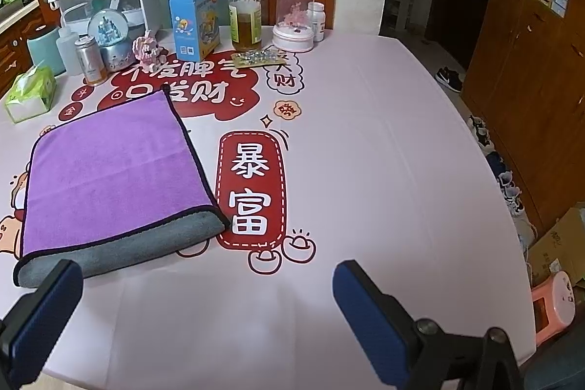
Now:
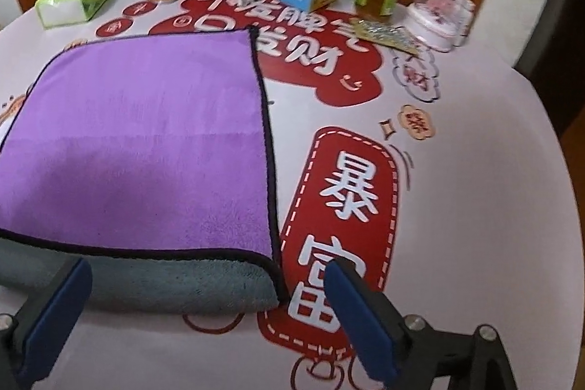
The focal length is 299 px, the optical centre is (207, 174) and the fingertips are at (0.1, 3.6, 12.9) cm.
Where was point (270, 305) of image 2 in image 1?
[220, 228]
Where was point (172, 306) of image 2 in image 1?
[168, 247]
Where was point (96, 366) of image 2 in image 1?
[138, 297]
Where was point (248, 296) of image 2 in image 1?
[206, 227]
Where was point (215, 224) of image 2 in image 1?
[176, 201]
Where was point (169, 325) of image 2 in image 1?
[170, 259]
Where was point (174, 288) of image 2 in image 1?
[166, 238]
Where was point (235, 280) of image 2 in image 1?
[196, 222]
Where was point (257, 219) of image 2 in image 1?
[199, 192]
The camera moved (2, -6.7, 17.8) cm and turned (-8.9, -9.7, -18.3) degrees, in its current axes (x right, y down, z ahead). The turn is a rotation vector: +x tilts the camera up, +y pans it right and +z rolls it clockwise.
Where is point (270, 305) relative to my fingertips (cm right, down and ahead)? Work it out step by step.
Same point in image 1: (220, 228)
Lens distortion: too large to triangulate
Estimated depth ≈ 18.5 cm
Right of the camera ≈ 4.2 cm
Down from the camera ≈ 8.8 cm
From the fingertips = (right, down, depth) − fingertips = (4.2, 8.8, 18.5) − (0.1, 3.6, 12.9) = (4.1, 5.2, 5.6) cm
If I closed now, would that point be between the fingertips? no
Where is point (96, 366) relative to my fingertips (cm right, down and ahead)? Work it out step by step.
Same point in image 1: (138, 297)
Lens distortion: too large to triangulate
Estimated depth ≈ 17.2 cm
Right of the camera ≈ -8.0 cm
Down from the camera ≈ 13.8 cm
From the fingertips = (right, down, depth) − fingertips = (-8.0, 13.8, 17.2) − (0.1, 3.6, 12.9) = (-8.1, 10.2, 4.3) cm
If I closed now, would that point be between the fingertips? no
